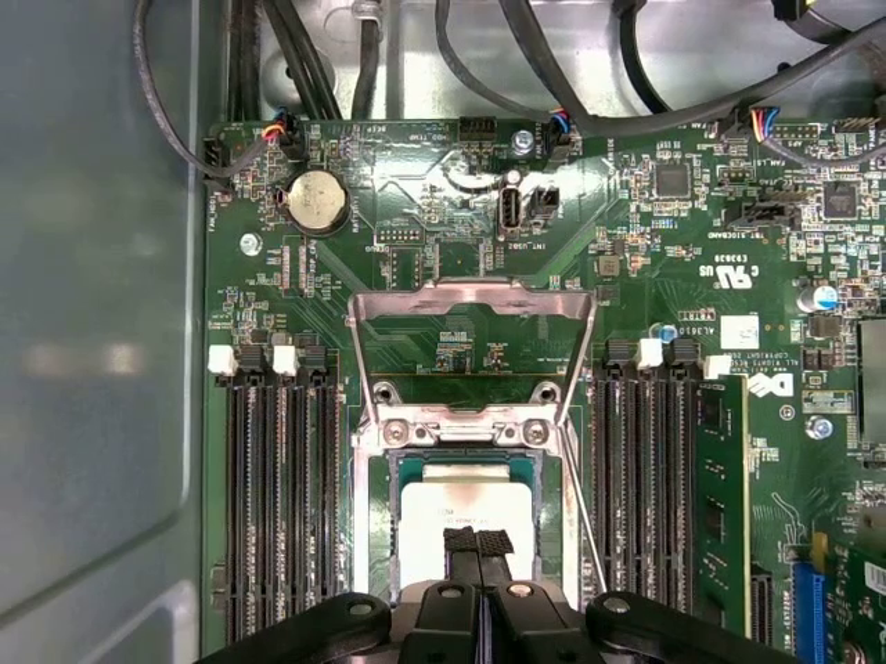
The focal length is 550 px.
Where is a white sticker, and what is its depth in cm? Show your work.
Position in the image: (739, 331)
Edge pixels: (720, 332), (757, 332)
Span in pixels = 757 - 720 = 37 px
Actual span ~ 1.3 cm
Distance = focal length * actual span / span in pixels = 550 * 1.3 / 37 = 19.3 cm
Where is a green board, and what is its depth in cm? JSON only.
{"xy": [644, 234], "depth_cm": 18.9}
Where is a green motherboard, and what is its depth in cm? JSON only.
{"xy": [721, 263], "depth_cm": 18.8}
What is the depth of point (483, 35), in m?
0.21
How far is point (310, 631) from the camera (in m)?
0.10
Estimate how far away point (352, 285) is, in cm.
18.9
